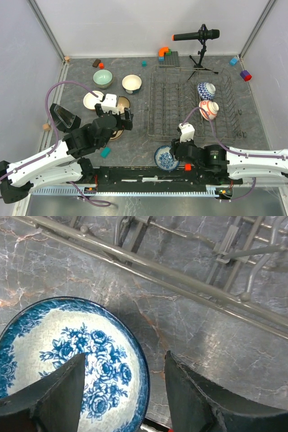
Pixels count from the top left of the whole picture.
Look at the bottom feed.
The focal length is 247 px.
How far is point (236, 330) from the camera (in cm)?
19.9
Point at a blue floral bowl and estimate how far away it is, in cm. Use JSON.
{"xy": [58, 341], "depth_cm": 21.3}
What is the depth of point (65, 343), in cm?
21.4
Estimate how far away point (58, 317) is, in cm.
19.2
